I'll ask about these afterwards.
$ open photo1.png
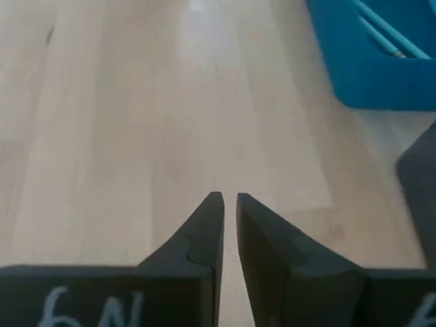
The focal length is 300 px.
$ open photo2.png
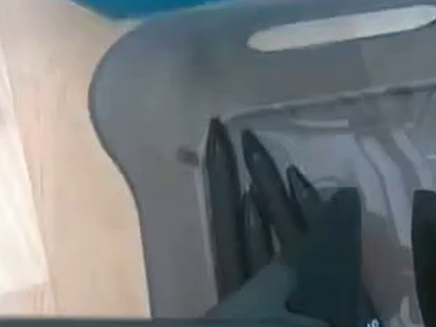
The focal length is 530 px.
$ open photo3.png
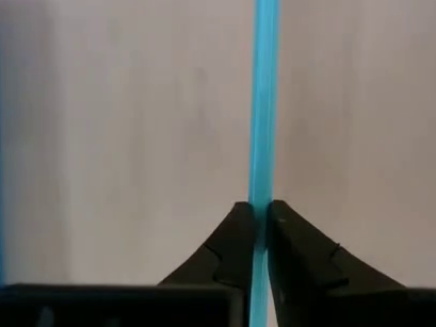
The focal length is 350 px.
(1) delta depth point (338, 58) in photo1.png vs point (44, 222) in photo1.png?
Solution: approximately 8.1 centimetres
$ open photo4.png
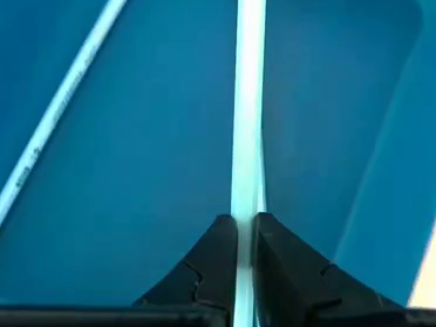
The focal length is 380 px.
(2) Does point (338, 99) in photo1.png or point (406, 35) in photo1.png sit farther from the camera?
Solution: point (406, 35) in photo1.png
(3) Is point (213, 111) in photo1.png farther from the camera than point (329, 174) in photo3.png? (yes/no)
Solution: yes
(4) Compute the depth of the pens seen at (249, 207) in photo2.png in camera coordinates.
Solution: approximately 20.1 centimetres
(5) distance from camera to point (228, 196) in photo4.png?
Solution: approximately 19.1 centimetres
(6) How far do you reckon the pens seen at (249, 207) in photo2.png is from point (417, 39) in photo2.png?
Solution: approximately 9.4 centimetres
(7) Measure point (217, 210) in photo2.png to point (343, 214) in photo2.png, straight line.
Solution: approximately 11.5 centimetres
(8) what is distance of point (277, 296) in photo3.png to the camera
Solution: approximately 8.3 centimetres
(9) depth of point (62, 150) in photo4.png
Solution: approximately 19.8 centimetres
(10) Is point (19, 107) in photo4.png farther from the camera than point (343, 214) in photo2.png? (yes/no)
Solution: yes
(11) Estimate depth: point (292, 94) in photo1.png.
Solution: approximately 28.3 centimetres
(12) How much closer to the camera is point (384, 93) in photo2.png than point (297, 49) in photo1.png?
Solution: 11.7 centimetres
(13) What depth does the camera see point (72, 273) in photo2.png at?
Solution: approximately 21.4 centimetres
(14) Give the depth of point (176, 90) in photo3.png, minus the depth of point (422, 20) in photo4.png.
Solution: -4.7 centimetres
